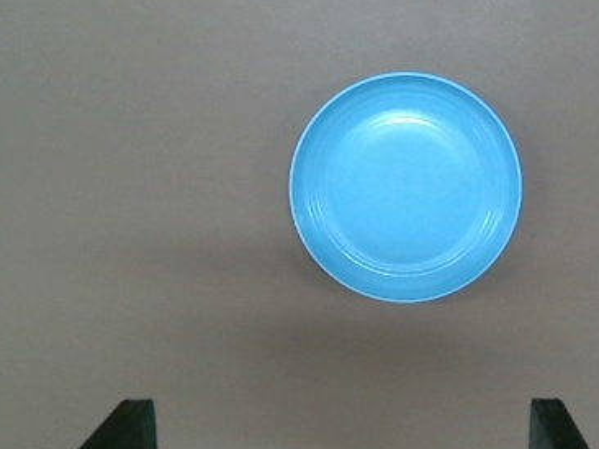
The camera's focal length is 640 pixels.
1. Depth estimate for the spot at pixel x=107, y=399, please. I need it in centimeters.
62.9
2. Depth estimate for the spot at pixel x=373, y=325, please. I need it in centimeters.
58.4
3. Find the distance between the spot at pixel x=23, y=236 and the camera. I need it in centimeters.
60.9
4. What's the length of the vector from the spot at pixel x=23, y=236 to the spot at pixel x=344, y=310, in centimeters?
29.7
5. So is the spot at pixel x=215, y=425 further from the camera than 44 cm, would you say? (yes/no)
yes
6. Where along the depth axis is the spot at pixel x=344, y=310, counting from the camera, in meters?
0.585
